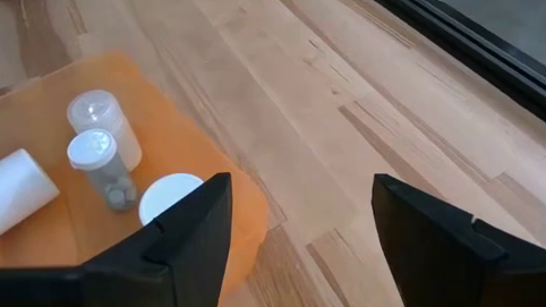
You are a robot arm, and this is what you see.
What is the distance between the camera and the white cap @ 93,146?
Approximately 21.6 cm
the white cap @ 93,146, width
Approximately 2.6 cm
